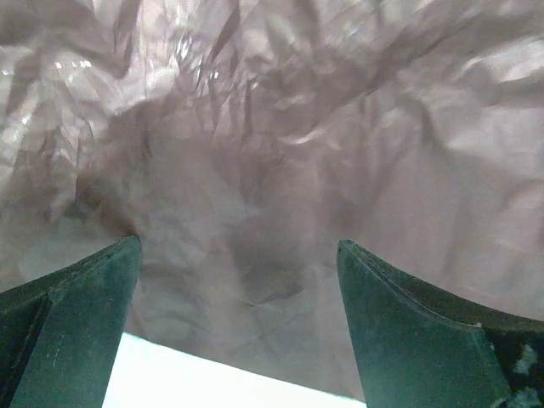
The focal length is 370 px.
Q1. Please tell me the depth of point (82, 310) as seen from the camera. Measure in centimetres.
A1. 10 cm

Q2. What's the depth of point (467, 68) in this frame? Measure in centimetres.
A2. 14 cm

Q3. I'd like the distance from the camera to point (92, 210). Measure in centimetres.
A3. 15 cm

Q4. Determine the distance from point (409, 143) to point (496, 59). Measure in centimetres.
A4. 4 cm

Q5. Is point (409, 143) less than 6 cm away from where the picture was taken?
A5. No

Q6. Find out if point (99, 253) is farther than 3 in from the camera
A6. Yes

